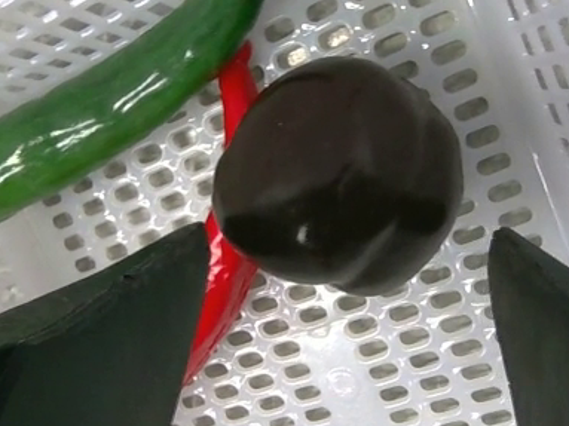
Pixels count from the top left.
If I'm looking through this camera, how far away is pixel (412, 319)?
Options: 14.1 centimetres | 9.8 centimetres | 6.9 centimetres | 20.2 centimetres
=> 20.2 centimetres
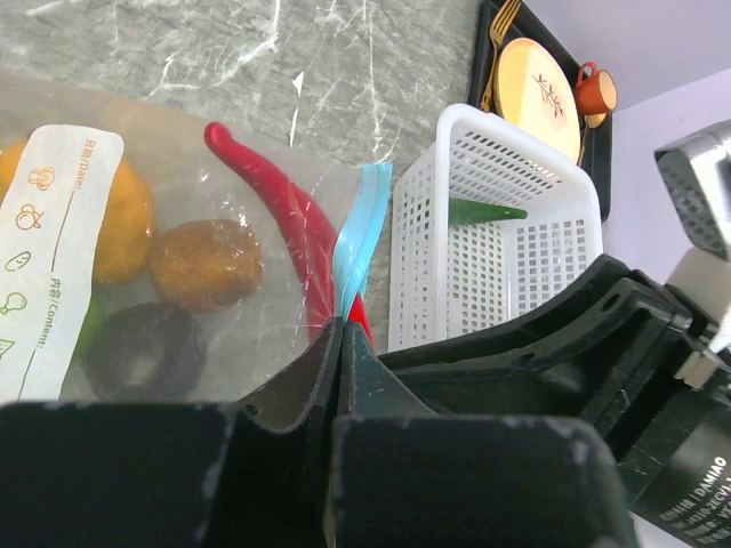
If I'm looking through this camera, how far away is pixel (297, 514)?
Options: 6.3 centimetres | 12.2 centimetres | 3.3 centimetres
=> 6.3 centimetres
